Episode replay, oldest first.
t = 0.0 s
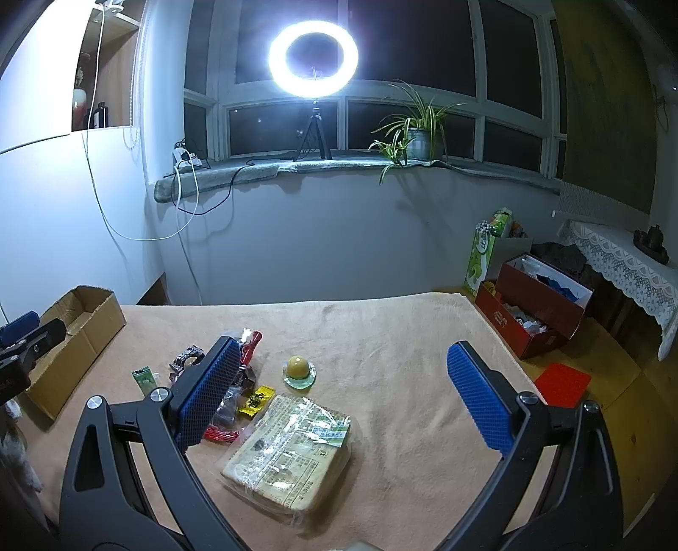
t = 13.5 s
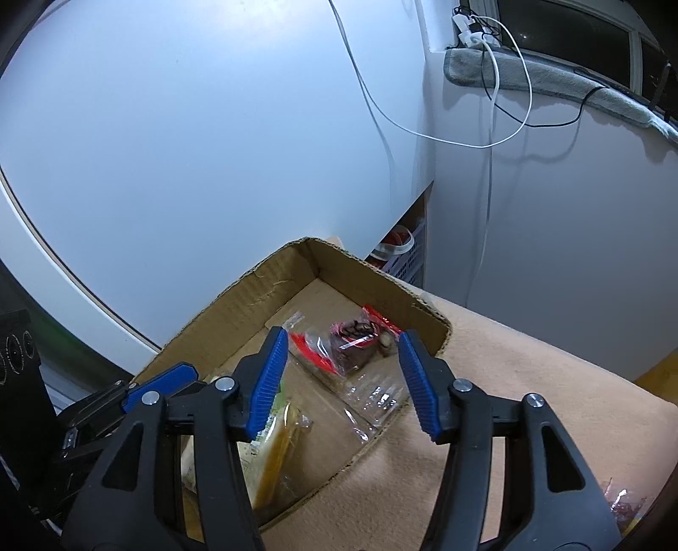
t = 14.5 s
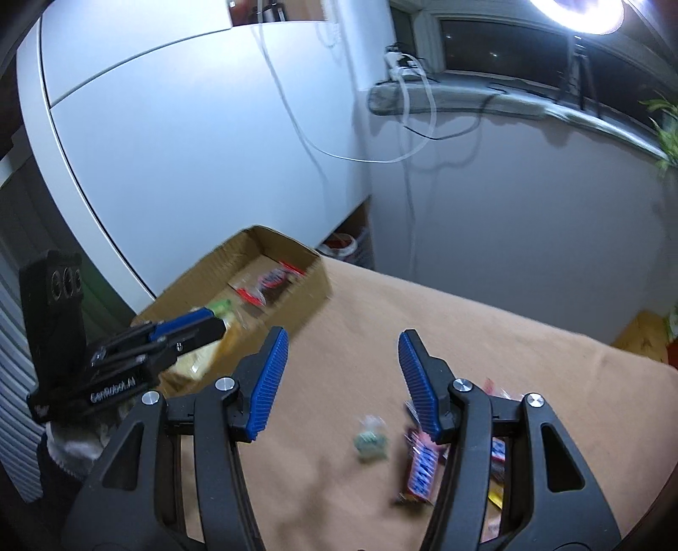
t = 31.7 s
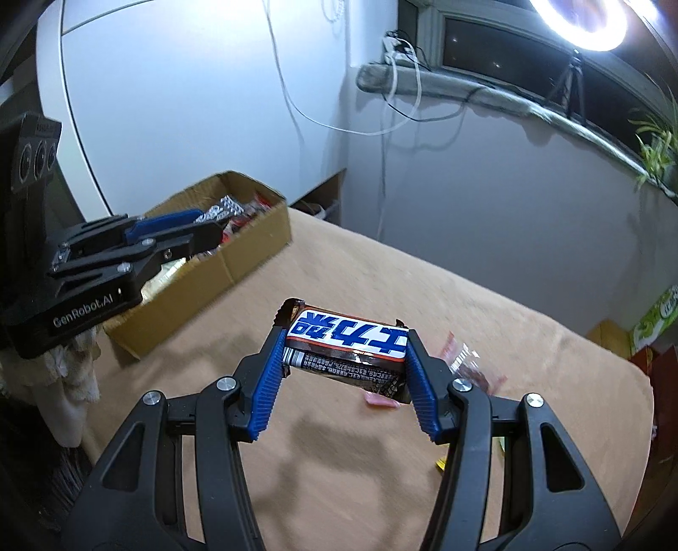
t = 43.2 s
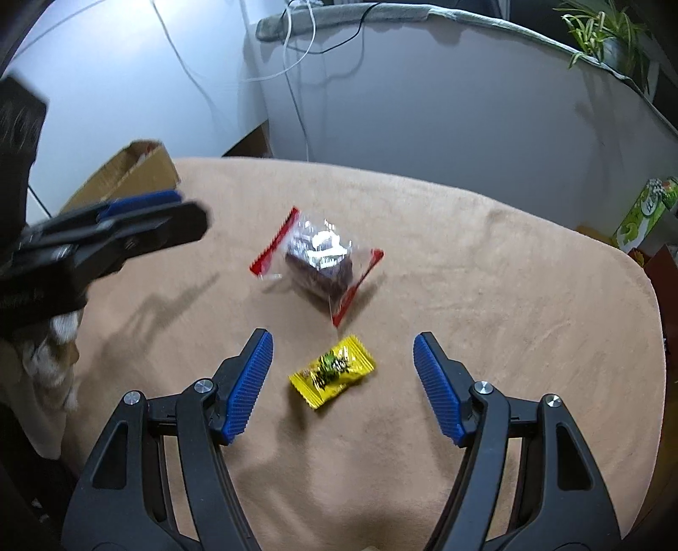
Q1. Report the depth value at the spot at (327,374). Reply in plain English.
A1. The estimated depth of the spot at (327,374) from the camera is 13.8 centimeters.

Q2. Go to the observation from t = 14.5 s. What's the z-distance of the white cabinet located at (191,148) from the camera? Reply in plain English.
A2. The distance from the camera to the white cabinet located at (191,148) is 31.3 centimeters.

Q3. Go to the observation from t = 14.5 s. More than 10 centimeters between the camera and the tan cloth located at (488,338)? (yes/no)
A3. Yes

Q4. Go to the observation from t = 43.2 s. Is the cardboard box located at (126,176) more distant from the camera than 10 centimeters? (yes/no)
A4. Yes

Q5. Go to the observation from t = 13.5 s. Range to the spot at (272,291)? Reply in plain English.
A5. Looking through the camera, the spot at (272,291) is about 25.1 centimeters away.

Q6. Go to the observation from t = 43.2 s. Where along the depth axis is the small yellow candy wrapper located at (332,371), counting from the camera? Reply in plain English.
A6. The camera depth at the small yellow candy wrapper located at (332,371) is 13.9 centimeters.

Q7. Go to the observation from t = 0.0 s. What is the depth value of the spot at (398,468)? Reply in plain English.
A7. From the look of it, the spot at (398,468) is 18.1 centimeters from the camera.

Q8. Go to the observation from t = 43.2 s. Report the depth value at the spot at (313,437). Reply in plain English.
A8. The picture puts the spot at (313,437) at a depth of 12.5 centimeters.

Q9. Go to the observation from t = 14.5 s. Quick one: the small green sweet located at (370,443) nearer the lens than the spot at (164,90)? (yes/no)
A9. Yes

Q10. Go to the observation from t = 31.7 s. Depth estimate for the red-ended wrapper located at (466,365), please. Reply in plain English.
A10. The range from the camera to the red-ended wrapper located at (466,365) is 18.7 centimeters.

